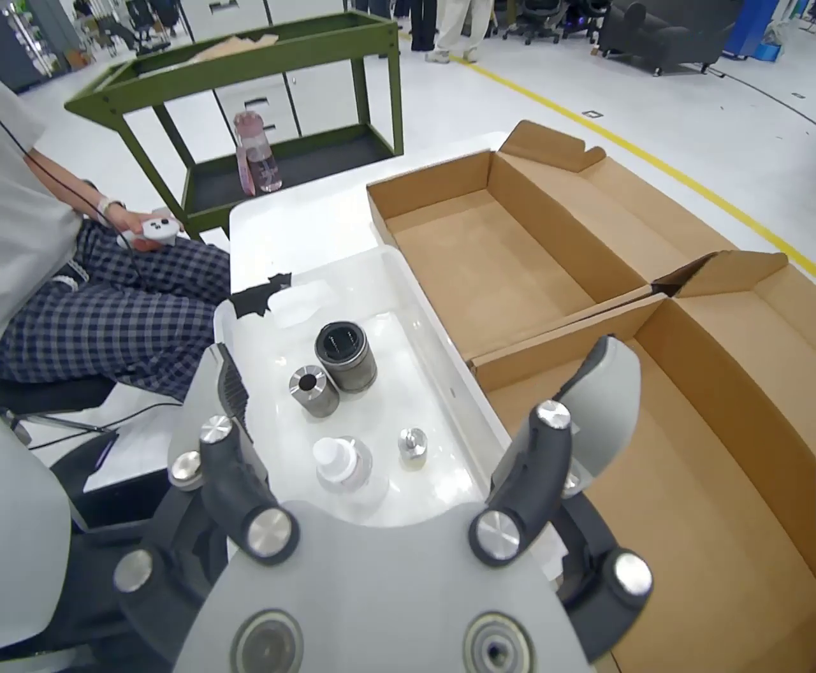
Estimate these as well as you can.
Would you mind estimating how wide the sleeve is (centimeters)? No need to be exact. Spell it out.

five centimetres

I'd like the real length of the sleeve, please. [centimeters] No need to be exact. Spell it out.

eight centimetres

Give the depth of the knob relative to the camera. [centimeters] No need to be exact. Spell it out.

twenty-eight centimetres

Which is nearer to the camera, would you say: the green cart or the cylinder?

the cylinder

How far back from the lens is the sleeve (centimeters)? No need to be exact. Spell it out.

twenty-nine centimetres

